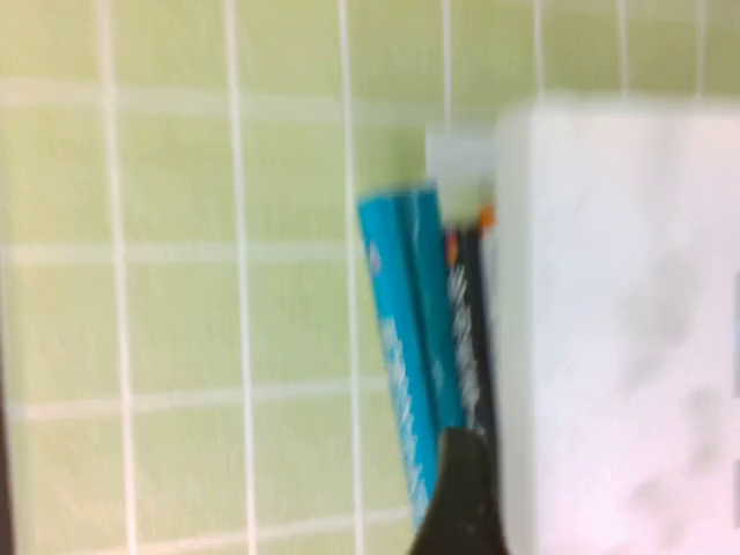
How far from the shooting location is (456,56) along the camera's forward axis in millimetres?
296

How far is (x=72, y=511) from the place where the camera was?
9.86 inches

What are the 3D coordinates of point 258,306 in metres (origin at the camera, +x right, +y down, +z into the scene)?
(-0.040, 0.008, 0.271)

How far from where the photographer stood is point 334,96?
283mm

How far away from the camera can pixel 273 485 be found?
272mm

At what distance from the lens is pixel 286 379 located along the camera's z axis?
27.4 centimetres

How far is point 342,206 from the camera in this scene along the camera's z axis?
28.1 cm

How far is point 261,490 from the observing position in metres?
0.270

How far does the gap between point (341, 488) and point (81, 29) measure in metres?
0.198

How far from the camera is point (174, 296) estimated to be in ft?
0.858

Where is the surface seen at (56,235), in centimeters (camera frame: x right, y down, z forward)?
(-10.8, -1.8, 24.9)

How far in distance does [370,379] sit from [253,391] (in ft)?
0.155

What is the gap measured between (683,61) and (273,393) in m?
0.243

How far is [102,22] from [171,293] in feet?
0.332

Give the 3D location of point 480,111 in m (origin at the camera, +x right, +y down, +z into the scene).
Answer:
(0.051, -0.074, 0.299)

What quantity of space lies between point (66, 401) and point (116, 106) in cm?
10.8

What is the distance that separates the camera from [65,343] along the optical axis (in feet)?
0.820

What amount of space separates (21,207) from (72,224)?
0.057 feet
